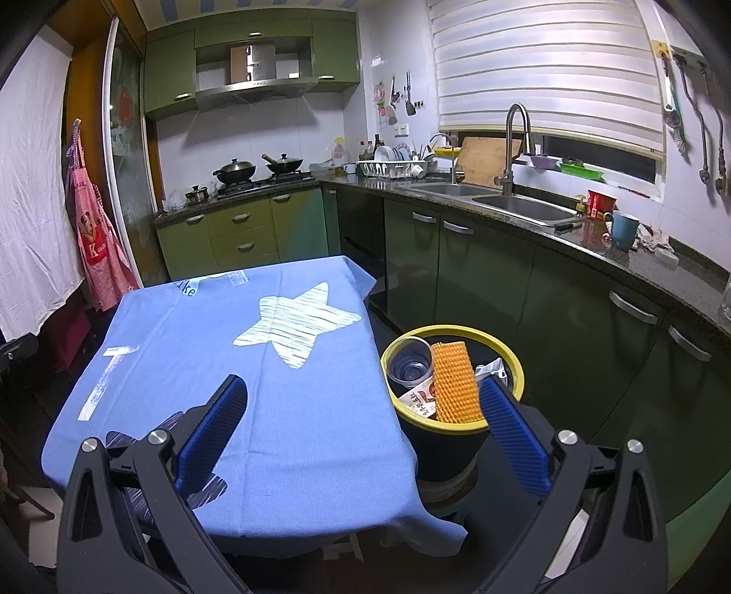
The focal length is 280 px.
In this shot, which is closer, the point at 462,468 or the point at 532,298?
the point at 462,468

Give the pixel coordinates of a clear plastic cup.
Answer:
[410, 362]

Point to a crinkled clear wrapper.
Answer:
[491,368]

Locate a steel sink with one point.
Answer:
[498,201]

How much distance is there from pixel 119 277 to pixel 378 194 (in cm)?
135.7

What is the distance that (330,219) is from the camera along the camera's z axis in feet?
6.333

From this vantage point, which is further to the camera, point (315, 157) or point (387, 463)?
point (315, 157)

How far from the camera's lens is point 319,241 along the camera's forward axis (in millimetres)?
2090

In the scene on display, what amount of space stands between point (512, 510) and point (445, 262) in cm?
93.3

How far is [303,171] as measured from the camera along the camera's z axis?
2.266 meters

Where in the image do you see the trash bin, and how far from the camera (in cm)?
[452,453], 38.2 cm

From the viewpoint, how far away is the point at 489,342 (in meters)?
0.453

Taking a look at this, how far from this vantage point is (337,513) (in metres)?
0.194

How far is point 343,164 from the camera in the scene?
2.353 meters

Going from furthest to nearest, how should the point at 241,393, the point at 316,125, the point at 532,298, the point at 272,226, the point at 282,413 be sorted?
the point at 316,125, the point at 272,226, the point at 532,298, the point at 282,413, the point at 241,393

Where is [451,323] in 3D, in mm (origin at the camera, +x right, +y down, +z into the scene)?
(349, 95, 1061)

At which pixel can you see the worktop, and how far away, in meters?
[293, 402], 0.313 meters

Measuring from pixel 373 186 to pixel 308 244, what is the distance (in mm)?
873

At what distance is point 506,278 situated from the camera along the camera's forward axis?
2.459 feet

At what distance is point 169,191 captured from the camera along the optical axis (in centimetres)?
179.1

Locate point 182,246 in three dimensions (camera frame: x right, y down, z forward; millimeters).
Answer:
(-1232, -367, 1631)

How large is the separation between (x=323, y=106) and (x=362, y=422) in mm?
2611

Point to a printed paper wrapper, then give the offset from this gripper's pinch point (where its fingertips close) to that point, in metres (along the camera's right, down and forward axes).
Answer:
[418,401], offset (0.084, 0.115, 0.266)
